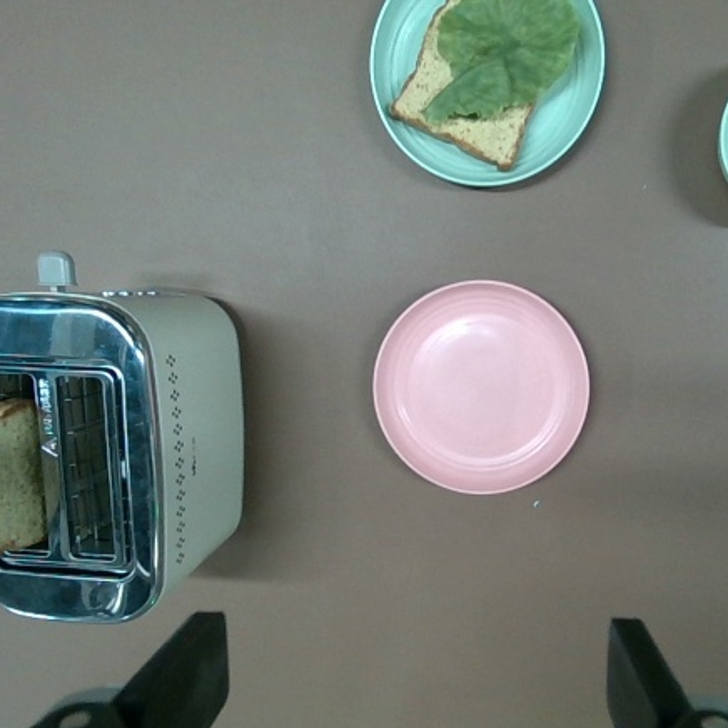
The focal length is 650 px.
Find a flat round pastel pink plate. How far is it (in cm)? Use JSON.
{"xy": [483, 389], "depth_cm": 61.5}
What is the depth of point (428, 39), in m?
0.55
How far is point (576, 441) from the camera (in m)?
0.62
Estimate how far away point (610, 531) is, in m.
0.64
